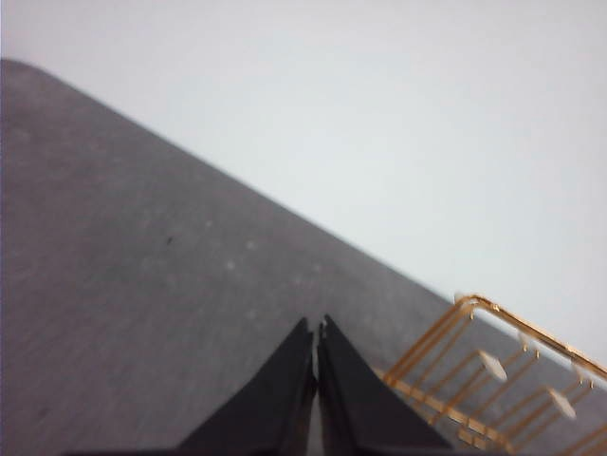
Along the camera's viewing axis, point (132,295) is 39.9 cm out.
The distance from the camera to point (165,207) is 55.4 cm.
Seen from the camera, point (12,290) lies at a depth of 33.3 cm.
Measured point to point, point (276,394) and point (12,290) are 33.7 cm apart.
